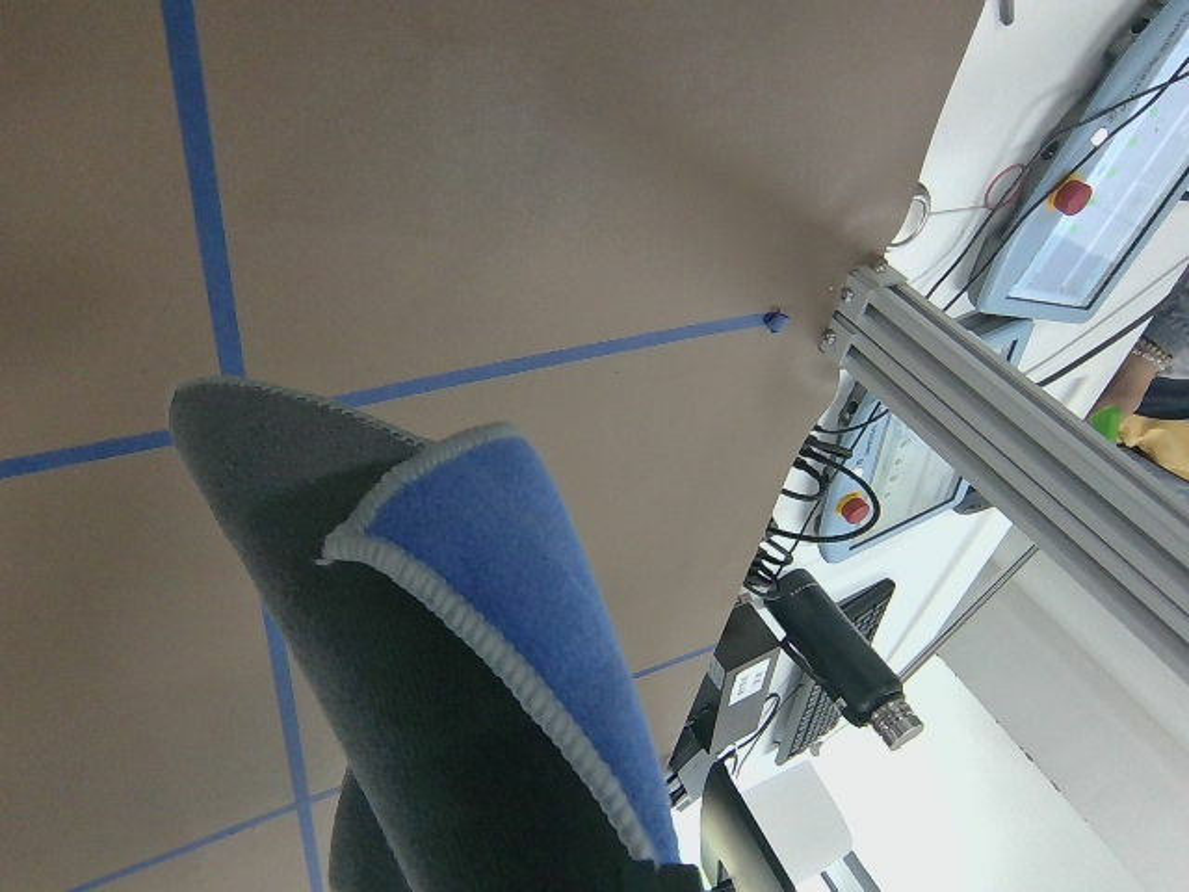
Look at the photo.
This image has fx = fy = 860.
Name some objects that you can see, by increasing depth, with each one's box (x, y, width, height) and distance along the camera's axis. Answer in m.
aluminium profile beam: [821, 264, 368, 416]; 0.436 m
black keyboard: [775, 580, 119, 184]; 1.382 m

